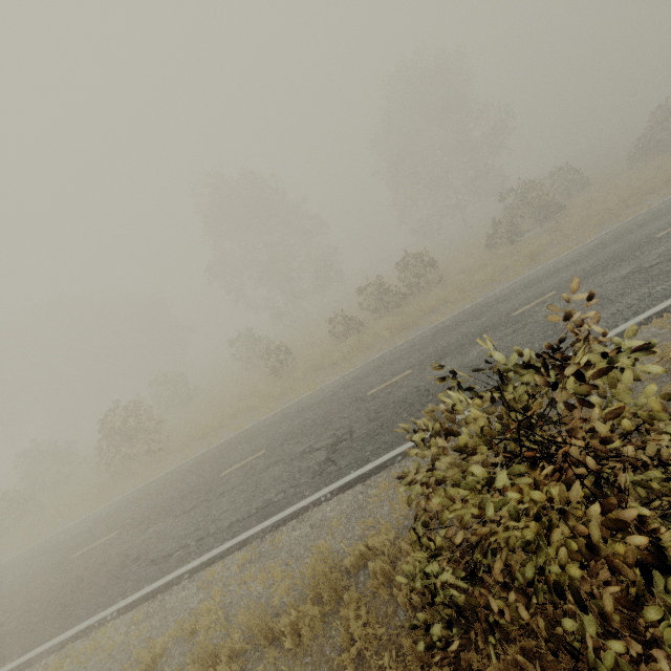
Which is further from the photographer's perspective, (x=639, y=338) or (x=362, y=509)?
(x=639, y=338)

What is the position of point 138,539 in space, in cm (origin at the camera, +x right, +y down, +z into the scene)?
(-612, 635, 1045)

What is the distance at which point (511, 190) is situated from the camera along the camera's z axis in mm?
23562

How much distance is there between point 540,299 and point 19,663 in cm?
1789

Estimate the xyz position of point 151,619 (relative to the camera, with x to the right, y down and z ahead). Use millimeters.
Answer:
(-4081, 6290, 7441)

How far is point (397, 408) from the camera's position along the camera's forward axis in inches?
393

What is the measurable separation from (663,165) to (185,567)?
3206 centimetres

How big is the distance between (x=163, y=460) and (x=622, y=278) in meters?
20.6

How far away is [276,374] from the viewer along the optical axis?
21.0 meters

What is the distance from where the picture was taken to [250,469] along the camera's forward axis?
11.1m

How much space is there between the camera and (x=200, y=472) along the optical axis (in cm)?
1288

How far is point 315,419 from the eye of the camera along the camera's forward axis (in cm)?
1205

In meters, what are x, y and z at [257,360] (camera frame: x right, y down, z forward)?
(-6.88, 2.17, 29.55)

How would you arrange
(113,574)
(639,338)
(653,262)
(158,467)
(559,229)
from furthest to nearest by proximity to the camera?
(559,229) > (158,467) > (653,262) > (113,574) > (639,338)

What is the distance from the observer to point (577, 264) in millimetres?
13227

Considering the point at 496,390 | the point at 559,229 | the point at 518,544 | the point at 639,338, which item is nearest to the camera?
the point at 518,544

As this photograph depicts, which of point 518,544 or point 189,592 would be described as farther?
point 189,592

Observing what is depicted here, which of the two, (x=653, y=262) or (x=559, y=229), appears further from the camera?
(x=559, y=229)
